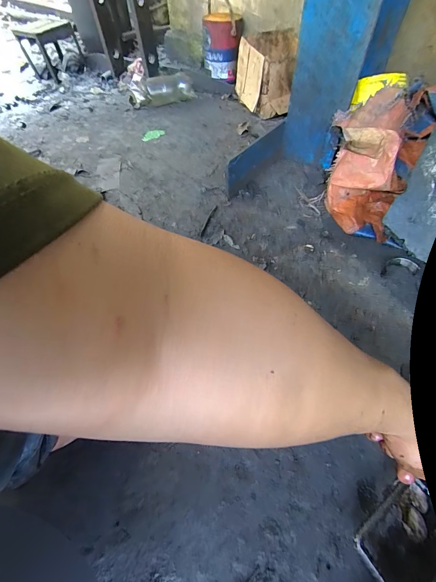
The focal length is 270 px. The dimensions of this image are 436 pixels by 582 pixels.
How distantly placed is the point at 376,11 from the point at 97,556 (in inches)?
41.38

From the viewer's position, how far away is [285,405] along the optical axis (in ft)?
0.407

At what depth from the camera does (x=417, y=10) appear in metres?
0.875

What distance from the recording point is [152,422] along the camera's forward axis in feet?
0.348

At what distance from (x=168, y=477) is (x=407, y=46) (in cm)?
141.9

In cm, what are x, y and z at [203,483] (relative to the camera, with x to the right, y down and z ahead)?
(-2.1, 28.9, 40.8)

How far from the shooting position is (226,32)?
1.083 metres

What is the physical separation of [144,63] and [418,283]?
1.348 metres

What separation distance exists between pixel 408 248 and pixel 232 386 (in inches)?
27.10

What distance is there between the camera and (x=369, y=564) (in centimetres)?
32.2

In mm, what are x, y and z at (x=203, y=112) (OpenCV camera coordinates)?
(-60, -730, 1111)

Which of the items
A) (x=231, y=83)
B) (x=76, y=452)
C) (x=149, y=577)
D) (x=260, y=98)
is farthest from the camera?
(x=231, y=83)

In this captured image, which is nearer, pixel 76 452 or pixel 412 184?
pixel 76 452

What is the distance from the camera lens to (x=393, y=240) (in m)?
0.652

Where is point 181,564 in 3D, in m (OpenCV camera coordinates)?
(-0.048, 0.358, 0.357)

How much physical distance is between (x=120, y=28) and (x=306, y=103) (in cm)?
115.9

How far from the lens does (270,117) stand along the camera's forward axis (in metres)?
1.006

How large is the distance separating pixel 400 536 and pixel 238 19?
5.292 feet

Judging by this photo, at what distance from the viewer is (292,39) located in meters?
1.025

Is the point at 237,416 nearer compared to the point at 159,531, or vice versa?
the point at 237,416

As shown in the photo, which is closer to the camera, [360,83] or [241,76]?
[360,83]

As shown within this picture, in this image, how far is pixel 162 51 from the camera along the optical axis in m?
1.421

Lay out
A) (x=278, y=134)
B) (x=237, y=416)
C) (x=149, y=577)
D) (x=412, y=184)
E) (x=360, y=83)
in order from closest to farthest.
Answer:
(x=237, y=416), (x=149, y=577), (x=412, y=184), (x=360, y=83), (x=278, y=134)
